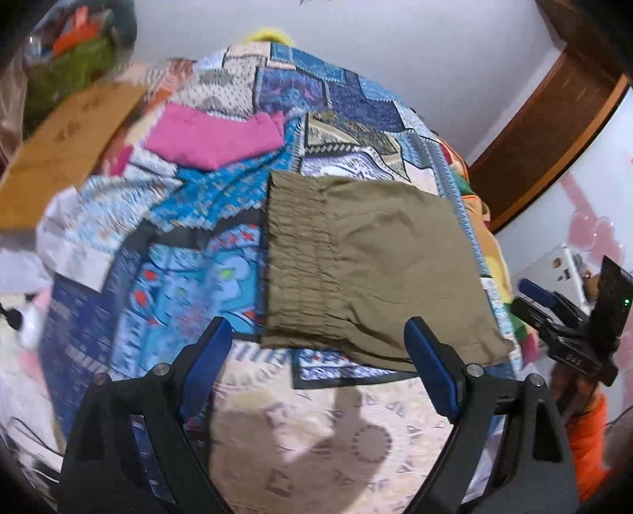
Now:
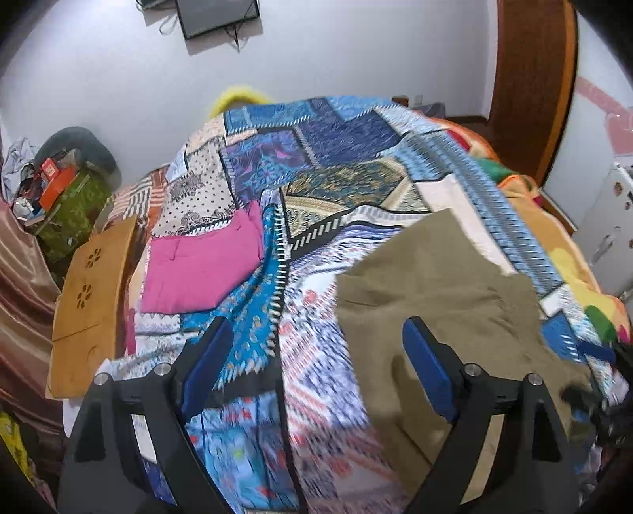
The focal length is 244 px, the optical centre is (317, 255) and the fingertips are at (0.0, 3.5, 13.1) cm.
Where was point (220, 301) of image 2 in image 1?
[226, 165]
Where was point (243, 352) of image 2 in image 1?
[251, 196]
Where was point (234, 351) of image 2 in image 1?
[237, 197]
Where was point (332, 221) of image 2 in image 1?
[346, 146]
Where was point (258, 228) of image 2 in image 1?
[279, 129]
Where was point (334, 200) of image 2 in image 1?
[351, 135]
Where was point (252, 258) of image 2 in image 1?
[272, 144]
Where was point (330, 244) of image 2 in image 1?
[345, 156]
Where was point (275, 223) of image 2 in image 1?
[296, 132]
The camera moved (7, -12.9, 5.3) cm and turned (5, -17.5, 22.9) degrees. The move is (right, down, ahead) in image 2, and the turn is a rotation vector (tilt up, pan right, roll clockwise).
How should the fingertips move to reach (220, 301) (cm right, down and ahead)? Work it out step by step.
Match in image 1: (226, 165)
Lens distortion: too large to triangulate
Estimated depth ≈ 32.3 cm
Right of the camera ≈ -13.8 cm
Down from the camera ≈ 6.5 cm
From the fingertips = (right, down, depth) - fingertips = (-13.8, 6.5, 32.3) - (0.0, 3.5, 13.1) = (-13.8, 3.0, 19.2) cm
Is that point where the fingertips would close? no
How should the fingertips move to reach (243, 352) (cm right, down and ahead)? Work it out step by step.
Match in image 1: (251, 196)
Lens distortion: too large to triangulate
Estimated depth ≈ 23.4 cm
Right of the camera ≈ -7.9 cm
Down from the camera ≈ 10.3 cm
From the fingertips = (right, down, depth) - fingertips = (-7.9, 10.3, 23.4) - (0.0, 3.5, 13.1) = (-7.9, 6.8, 10.3) cm
Is that point where the fingertips would close? no
